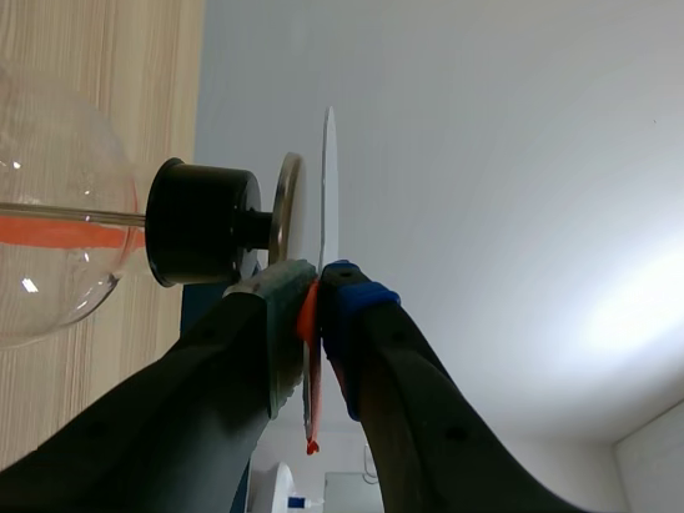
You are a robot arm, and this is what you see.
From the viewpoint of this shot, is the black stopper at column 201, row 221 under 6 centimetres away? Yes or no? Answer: no
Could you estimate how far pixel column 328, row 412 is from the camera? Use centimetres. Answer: 248.1 centimetres
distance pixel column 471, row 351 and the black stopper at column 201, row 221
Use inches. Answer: 73.7 inches
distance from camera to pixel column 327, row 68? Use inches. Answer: 39.4 inches
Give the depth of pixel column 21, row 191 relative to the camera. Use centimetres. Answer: 12.7 centimetres
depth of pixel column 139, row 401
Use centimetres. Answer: 7.0 centimetres
